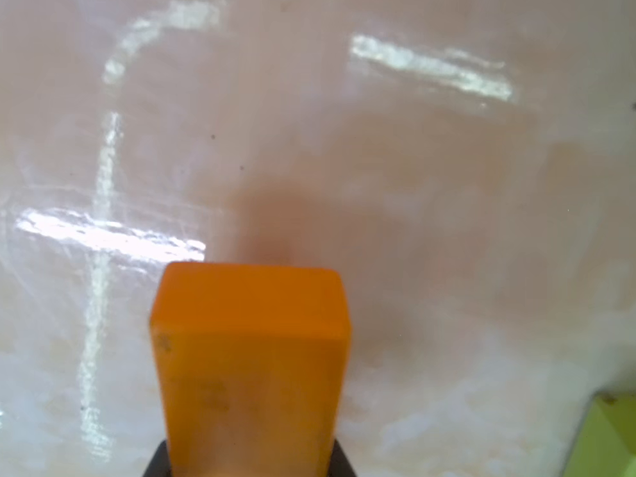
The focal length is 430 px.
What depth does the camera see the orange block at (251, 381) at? It's 2.5 in away.
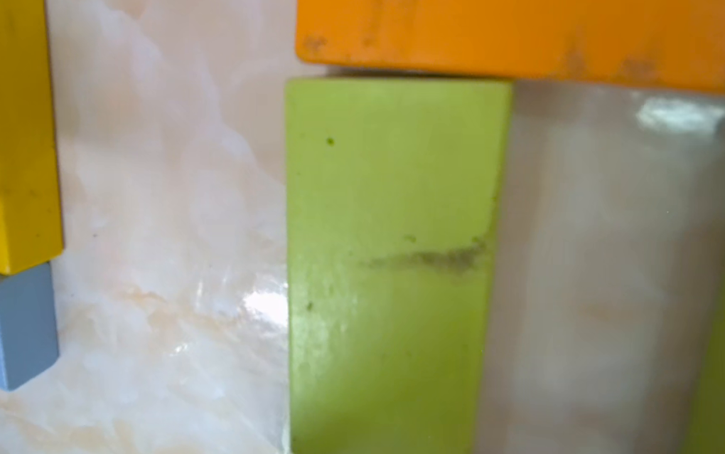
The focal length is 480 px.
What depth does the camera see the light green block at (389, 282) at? It's 2.7 in away.
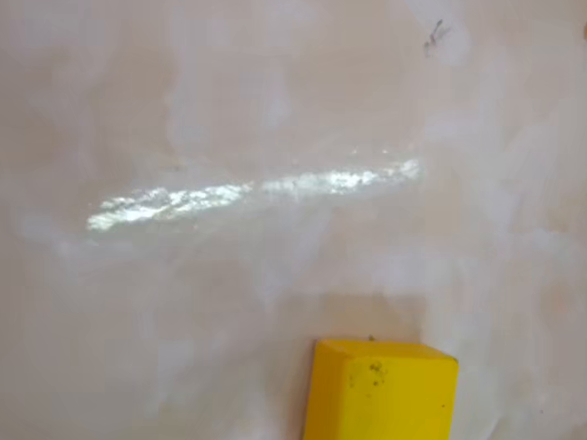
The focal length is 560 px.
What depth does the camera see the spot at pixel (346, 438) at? It's 4.3 in away.
